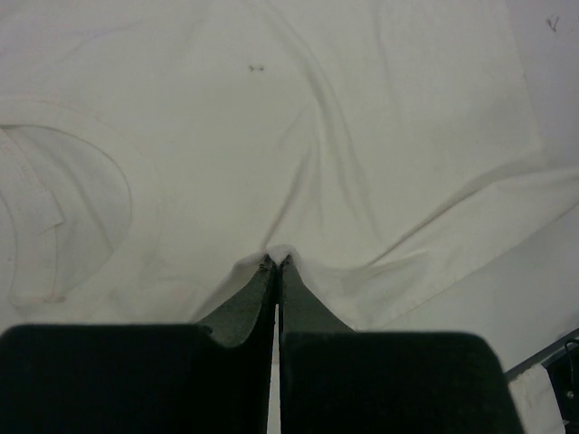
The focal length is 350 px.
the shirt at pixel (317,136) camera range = 385 millimetres
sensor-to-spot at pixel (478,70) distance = 484 millimetres
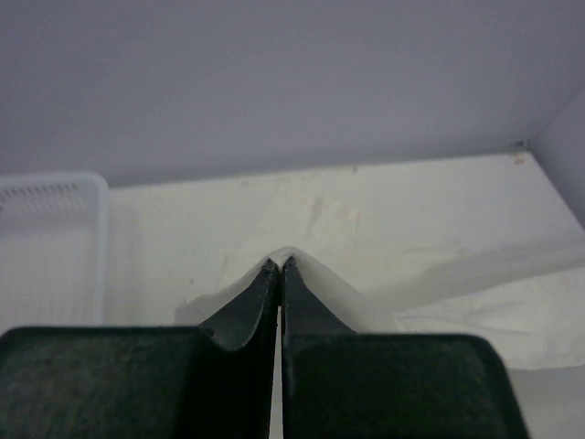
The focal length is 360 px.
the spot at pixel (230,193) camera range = 683 millimetres
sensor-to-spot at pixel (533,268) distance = 673 millimetres
